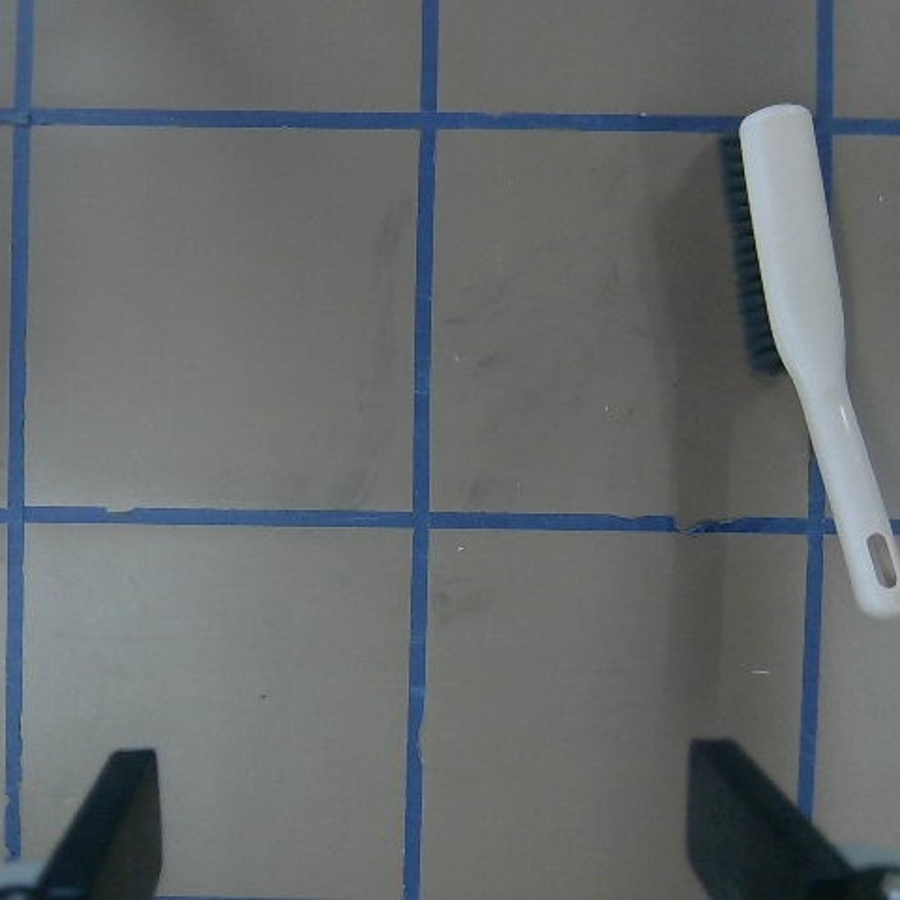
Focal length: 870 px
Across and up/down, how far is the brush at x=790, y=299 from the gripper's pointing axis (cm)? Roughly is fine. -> 22 cm to the right, 11 cm up.
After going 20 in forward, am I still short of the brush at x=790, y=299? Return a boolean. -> false
